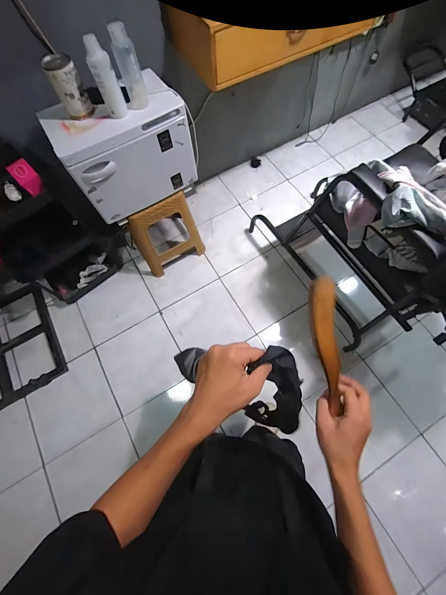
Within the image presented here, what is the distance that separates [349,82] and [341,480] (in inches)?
85.85

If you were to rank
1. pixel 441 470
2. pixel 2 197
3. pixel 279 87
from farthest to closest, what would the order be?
pixel 279 87 → pixel 441 470 → pixel 2 197

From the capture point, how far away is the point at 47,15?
74.5 cm

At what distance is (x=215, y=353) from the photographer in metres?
0.307

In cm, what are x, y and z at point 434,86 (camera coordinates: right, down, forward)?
(151.8, -150.9, 175.3)

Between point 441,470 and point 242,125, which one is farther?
point 242,125

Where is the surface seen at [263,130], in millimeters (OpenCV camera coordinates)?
(279, -1141, 1671)

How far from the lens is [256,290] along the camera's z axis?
58.97 inches

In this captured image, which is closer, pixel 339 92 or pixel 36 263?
pixel 36 263

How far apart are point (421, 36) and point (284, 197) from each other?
1.482m

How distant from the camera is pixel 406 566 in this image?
1008 mm

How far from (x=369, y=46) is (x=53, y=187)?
6.384 ft

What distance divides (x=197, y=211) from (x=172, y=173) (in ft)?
2.091

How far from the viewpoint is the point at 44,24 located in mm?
760

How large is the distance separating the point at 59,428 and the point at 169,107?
4.869 feet

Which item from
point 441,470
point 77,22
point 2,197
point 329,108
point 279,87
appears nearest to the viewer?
point 77,22

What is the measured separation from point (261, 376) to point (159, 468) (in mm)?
156

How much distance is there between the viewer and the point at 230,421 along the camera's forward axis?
47.16 inches

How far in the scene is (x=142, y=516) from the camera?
269 mm

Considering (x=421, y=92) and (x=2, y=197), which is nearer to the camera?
(x=2, y=197)

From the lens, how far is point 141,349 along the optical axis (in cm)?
134.0

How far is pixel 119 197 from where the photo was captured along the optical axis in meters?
0.981

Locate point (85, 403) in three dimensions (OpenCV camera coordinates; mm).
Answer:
(-704, 542, 1255)
